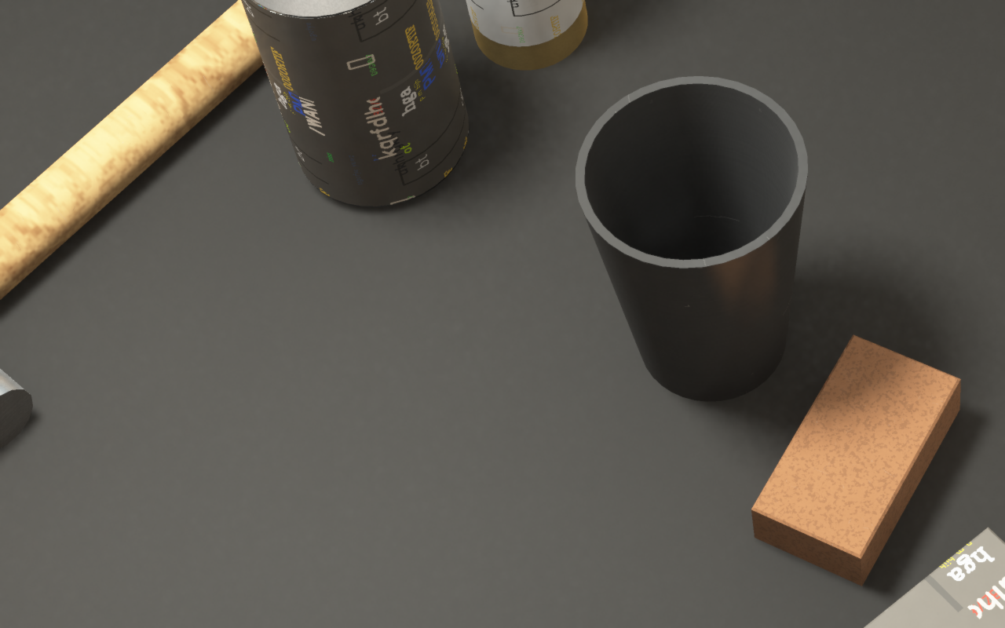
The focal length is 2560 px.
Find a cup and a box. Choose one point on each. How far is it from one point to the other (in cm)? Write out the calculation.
Cup: pixel (699, 203), depth ≈ 88.0 cm
Box: pixel (856, 459), depth ≈ 84.5 cm
Offset in the image plane ≈ 9.9 cm
Depth offset = 88.0 - 84.5 = 3.5 cm
Straight-line distance = sqrt(offset in the image plane^2 + depth offset^2) = sqrt(9.9^2 + 3.5^2) = 10.5 cm
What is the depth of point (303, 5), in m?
0.85
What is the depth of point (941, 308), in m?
0.90
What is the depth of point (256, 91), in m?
0.99
